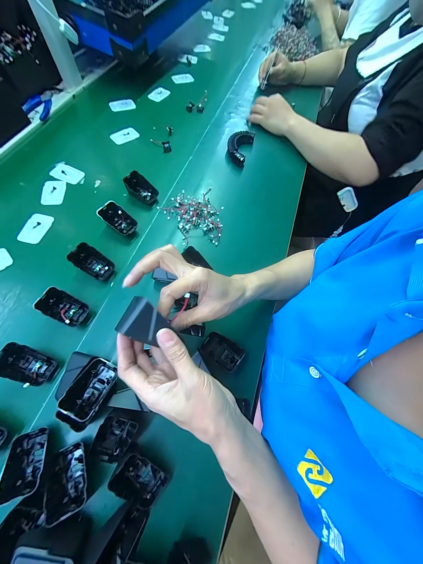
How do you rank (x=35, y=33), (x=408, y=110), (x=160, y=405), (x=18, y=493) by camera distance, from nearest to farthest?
(x=160, y=405) < (x=18, y=493) < (x=408, y=110) < (x=35, y=33)

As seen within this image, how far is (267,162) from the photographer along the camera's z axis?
0.578m

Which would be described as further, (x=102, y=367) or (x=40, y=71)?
(x=40, y=71)

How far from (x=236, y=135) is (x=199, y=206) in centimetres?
26.8

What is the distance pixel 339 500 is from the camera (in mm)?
136

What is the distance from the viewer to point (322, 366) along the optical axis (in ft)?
0.581

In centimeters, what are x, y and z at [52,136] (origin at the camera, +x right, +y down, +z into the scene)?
(-46.5, -42.1, 61.9)

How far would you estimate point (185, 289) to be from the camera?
21.9cm

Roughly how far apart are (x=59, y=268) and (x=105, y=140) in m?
0.573

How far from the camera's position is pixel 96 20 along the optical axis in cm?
58.7

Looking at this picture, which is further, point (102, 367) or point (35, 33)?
point (35, 33)

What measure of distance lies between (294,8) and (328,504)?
176.4 centimetres

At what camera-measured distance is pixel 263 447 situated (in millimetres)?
205

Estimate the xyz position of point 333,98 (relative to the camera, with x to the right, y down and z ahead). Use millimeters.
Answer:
(422, -628, 723)

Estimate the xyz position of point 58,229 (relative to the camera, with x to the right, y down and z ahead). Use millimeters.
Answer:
(-316, -105, 431)

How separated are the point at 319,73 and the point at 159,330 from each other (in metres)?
1.118

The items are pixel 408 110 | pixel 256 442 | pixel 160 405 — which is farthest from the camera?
pixel 408 110

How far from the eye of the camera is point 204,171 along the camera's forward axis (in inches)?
21.02

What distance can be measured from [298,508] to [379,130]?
69.3cm

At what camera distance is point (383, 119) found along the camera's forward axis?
1.529ft

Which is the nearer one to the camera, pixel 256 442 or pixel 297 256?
pixel 256 442

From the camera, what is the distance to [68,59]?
0.627 m

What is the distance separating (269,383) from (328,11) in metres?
1.626
